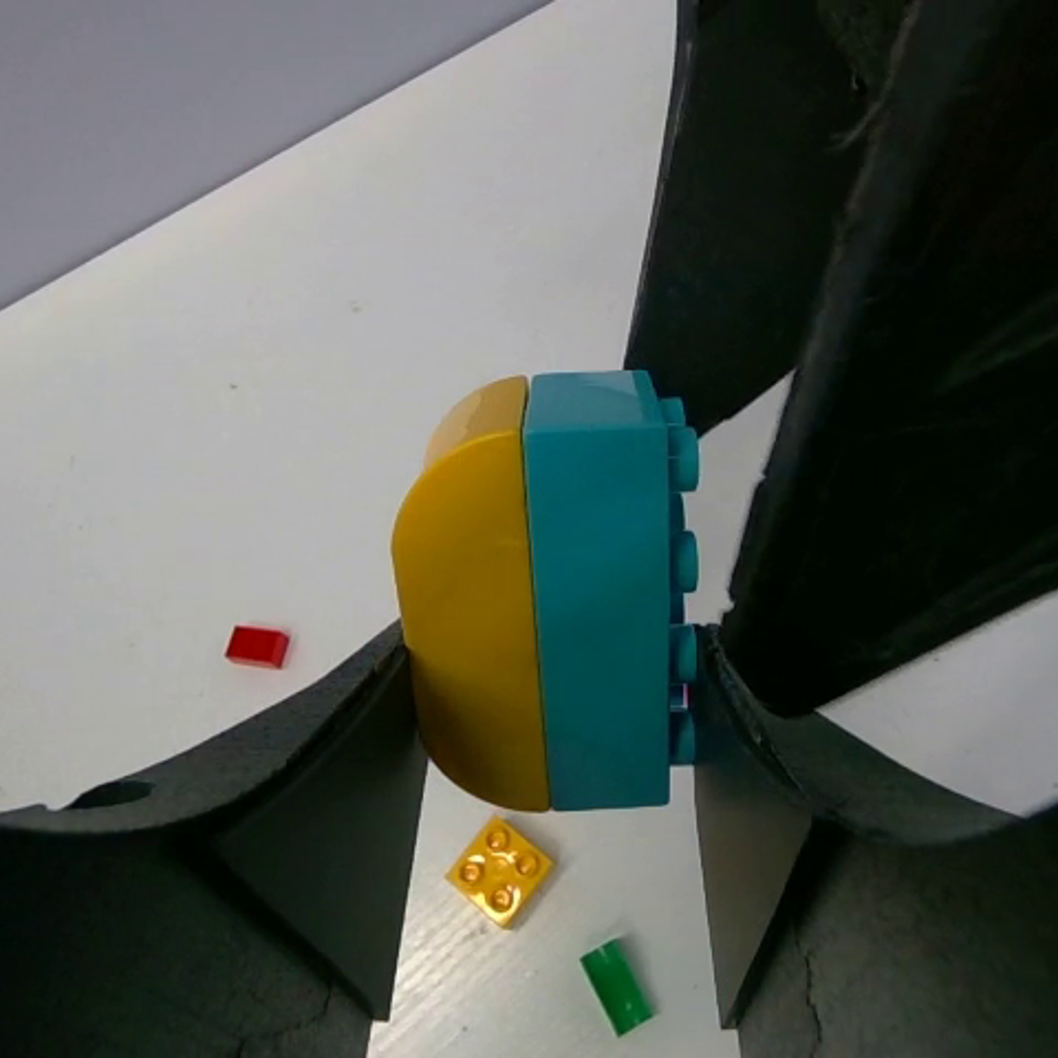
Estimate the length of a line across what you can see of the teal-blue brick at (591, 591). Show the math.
Real span ≈ 2.1 cm
Endpoints: (535, 593), (678, 588)
Span in pixels = √((678 − 535)² + (593 − 588)²) = 143 px
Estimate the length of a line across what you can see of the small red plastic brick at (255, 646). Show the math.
Real span ≈ 2.7 cm
Endpoints: (229, 643), (286, 651)
Span in pixels = √((286 − 229)² + (651 − 643)²) = 58 px
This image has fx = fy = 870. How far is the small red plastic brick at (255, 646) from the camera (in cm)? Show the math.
Depth = focal length × real span / span in pixels = 870 × 2.7 / 58 = 40.5 cm
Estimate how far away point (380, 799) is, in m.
0.108
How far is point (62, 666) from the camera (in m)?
0.412
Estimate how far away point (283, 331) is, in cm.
49.5
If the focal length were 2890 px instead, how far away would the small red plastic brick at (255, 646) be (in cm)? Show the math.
Depth = focal length × real span / span in pixels = 2890 × 2.7 / 58 = 134.5 cm
